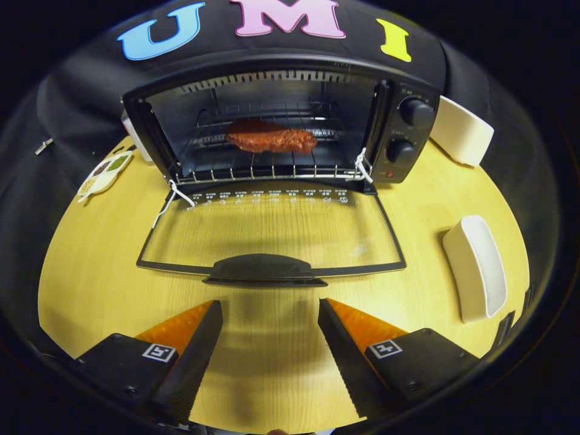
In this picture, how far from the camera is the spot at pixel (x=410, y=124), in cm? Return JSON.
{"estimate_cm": 16}
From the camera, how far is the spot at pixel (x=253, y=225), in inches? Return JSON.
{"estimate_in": 9}
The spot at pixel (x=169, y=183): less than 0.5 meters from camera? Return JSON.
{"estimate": true}
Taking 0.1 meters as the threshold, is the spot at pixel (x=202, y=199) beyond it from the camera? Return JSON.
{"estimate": true}
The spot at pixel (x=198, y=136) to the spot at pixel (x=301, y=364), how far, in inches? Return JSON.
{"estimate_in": 14}
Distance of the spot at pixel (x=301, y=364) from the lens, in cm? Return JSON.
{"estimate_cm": 13}
